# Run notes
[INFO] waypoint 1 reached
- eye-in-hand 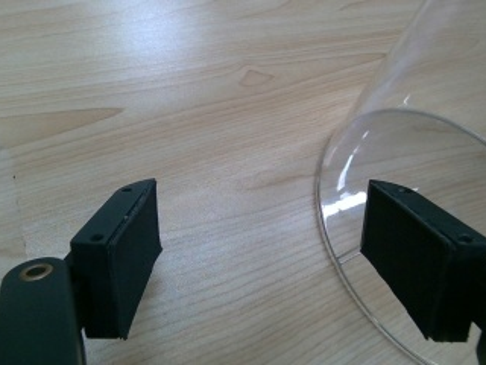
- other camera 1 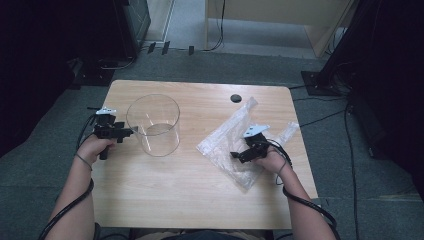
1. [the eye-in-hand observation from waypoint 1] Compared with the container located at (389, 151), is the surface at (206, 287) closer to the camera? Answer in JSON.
{"answer": true}
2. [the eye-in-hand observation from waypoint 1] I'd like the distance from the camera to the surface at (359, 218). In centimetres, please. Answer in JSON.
{"answer_cm": 15.4}
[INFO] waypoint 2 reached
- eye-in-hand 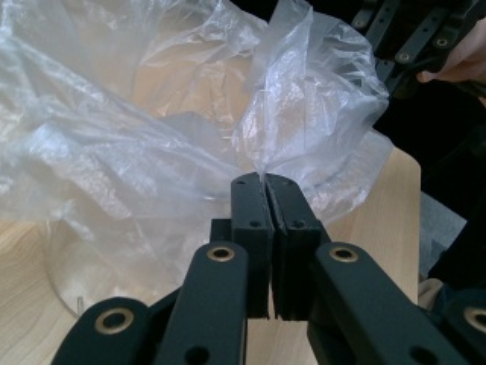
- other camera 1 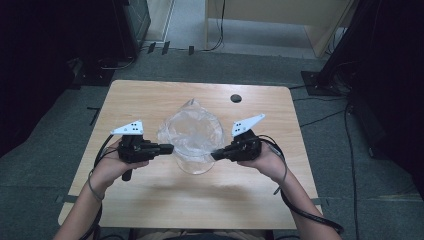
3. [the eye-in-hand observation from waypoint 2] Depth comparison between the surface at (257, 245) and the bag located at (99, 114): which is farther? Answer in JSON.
{"answer": "bag located at (99, 114)"}
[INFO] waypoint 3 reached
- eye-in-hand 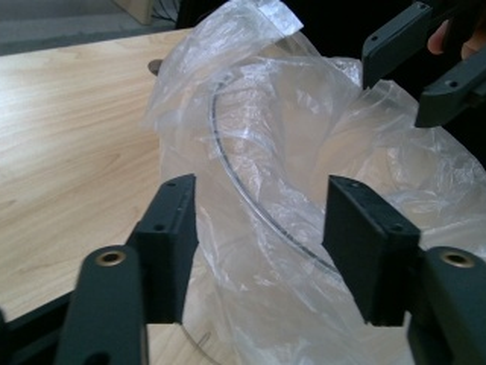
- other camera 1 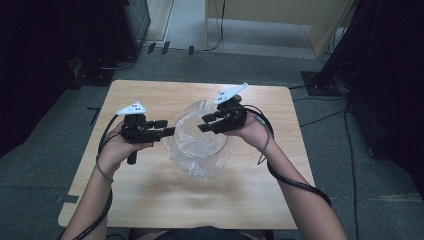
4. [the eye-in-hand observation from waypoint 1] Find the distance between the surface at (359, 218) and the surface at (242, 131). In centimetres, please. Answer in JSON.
{"answer_cm": 6.8}
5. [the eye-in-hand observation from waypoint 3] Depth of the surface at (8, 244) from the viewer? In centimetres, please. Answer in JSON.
{"answer_cm": 22.8}
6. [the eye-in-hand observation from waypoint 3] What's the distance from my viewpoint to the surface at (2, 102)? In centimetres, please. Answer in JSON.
{"answer_cm": 31.0}
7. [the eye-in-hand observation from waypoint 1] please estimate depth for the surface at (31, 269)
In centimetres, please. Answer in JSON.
{"answer_cm": 6.5}
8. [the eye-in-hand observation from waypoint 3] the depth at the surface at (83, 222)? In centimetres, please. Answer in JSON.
{"answer_cm": 25.9}
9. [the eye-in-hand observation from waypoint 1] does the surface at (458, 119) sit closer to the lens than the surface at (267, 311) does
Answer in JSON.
{"answer": false}
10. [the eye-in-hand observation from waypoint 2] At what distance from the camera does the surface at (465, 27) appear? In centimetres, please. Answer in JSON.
{"answer_cm": 20.0}
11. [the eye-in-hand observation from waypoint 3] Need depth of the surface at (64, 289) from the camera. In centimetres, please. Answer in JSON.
{"answer_cm": 22.2}
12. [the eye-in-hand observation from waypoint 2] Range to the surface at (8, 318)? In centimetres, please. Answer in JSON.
{"answer_cm": 19.3}
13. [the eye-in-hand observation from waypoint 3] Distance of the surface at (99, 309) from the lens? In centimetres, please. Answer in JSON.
{"answer_cm": 5.4}
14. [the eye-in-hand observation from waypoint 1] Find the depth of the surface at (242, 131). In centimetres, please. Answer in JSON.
{"answer_cm": 16.1}
